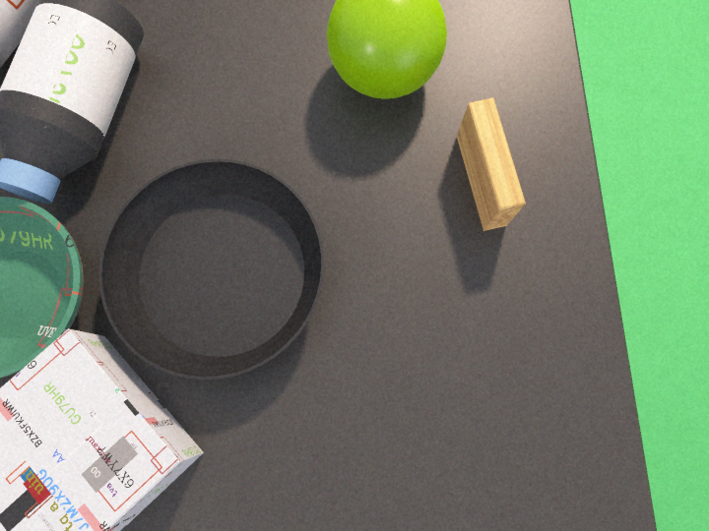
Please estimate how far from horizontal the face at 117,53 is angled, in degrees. 73
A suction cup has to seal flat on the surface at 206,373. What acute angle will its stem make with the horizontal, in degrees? 23
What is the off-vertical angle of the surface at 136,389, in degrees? 0
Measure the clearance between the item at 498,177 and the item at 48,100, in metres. 0.193
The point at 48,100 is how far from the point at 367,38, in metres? 0.167
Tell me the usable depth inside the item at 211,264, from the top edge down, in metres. 0.023
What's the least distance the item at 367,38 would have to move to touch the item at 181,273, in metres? 0.067
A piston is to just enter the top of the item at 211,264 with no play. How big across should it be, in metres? 0.114
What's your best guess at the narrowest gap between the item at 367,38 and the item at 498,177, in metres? 0.029
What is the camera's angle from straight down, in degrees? 12
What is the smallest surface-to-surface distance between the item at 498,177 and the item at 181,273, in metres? 0.091
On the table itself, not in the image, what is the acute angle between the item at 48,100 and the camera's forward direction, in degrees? 20
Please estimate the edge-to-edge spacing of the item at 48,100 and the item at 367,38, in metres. 0.109
